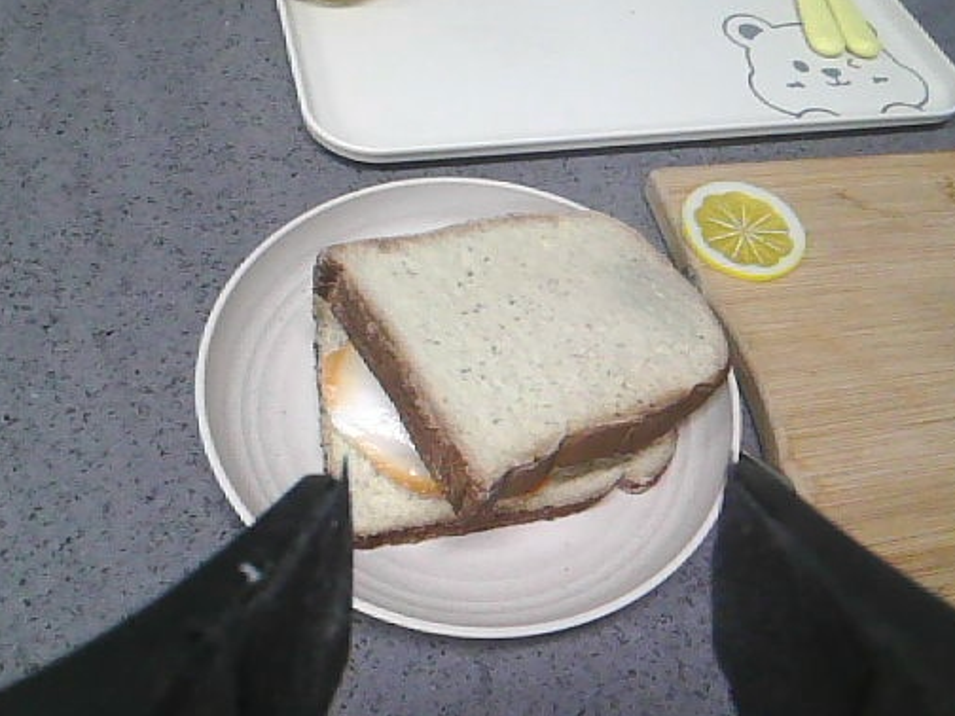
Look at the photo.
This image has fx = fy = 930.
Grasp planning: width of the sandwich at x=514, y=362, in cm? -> Approx. 15.3 cm
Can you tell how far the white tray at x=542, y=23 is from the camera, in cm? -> Approx. 52.3 cm
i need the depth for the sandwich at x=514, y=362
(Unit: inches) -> Approx. 12.3 in
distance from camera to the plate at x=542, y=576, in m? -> Approx. 0.320 m
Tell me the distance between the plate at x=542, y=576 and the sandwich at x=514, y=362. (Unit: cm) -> Approx. 7.5 cm
